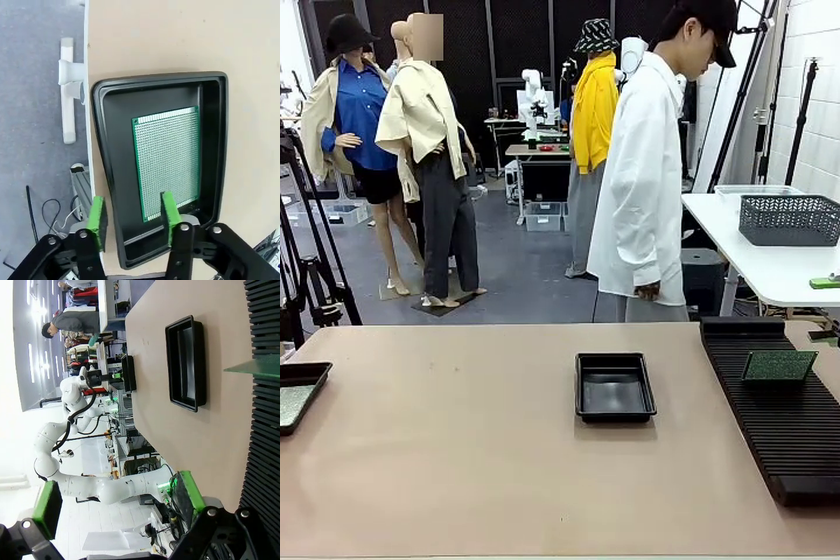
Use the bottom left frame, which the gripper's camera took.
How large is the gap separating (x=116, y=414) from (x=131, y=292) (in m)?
2.571

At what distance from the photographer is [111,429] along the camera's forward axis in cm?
296.7

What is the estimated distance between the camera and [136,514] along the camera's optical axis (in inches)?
140.82

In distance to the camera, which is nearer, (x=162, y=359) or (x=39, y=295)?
(x=162, y=359)

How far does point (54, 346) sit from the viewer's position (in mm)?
6681

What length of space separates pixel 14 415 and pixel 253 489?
171.47 inches

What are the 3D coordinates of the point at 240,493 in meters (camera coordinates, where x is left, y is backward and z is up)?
(-0.178, -0.330, -0.128)

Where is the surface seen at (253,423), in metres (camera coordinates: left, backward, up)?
(-0.156, -0.262, -0.004)

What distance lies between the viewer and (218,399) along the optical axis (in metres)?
0.373

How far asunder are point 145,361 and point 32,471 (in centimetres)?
421.7

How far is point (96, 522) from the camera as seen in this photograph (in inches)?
131.67

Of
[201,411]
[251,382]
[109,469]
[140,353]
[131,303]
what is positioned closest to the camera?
[251,382]

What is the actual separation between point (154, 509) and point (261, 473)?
1150 millimetres

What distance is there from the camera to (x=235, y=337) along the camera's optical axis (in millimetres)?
295

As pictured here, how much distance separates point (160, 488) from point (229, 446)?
0.738 m

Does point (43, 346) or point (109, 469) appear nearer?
point (109, 469)

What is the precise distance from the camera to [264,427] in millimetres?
241

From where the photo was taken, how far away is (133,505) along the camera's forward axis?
3.829 meters

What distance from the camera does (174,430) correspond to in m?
0.604

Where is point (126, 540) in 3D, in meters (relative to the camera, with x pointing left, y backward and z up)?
(0.074, -1.114, -0.714)

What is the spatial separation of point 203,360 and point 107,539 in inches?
47.71

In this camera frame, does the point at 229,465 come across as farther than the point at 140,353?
No

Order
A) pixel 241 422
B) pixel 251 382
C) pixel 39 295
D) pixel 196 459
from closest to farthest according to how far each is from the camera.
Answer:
pixel 251 382 → pixel 241 422 → pixel 196 459 → pixel 39 295
